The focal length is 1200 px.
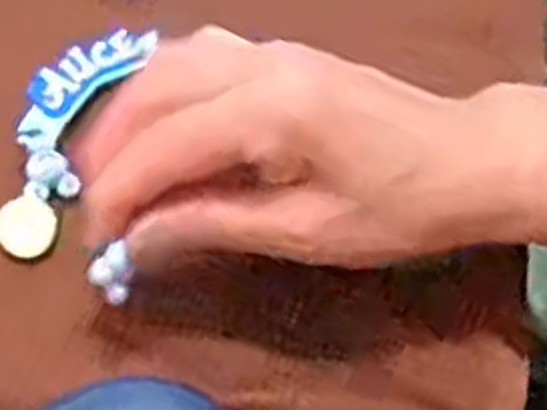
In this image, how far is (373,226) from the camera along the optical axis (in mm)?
354

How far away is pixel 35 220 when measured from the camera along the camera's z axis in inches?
16.24

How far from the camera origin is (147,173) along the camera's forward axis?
1.163ft

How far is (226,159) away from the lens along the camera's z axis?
348 millimetres

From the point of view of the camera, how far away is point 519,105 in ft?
1.230

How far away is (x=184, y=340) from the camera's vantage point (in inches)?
15.74

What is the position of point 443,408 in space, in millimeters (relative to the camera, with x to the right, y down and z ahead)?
(56, 67, 402)

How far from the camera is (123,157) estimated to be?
361 mm

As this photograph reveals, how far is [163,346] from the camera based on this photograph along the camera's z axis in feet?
1.309

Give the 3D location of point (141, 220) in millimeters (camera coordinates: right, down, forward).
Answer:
(-40, 5, 359)

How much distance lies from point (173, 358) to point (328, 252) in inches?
2.84

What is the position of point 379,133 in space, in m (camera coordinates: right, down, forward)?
(0.030, -0.021, 0.350)

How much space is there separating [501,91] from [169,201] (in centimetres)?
10.9

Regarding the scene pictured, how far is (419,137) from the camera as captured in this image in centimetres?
35.3
